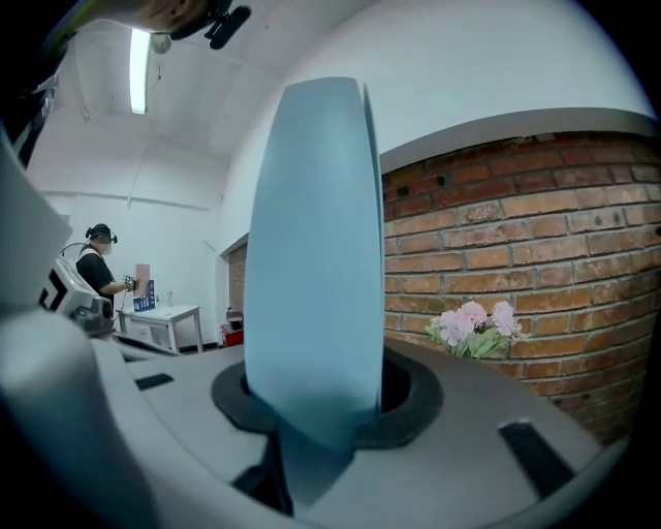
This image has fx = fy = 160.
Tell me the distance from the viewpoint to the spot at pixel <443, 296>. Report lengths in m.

0.353 metres

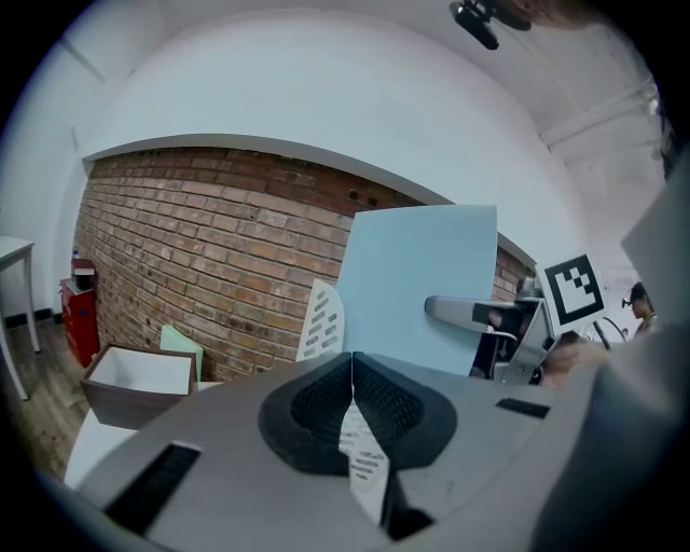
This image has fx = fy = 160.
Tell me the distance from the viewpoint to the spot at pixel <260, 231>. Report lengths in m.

0.528 metres

